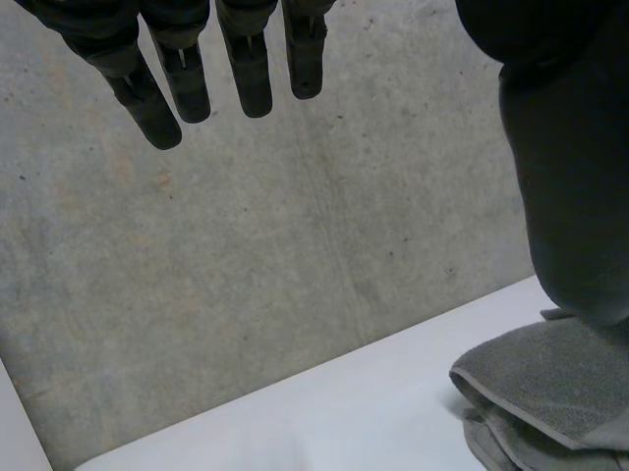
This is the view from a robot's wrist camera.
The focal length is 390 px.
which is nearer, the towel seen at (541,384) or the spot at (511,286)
the towel seen at (541,384)
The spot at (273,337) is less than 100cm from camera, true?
yes
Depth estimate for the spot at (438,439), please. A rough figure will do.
46cm
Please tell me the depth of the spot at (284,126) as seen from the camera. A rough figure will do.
68cm
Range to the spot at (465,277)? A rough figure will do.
78cm
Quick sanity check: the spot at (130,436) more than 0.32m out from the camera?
yes
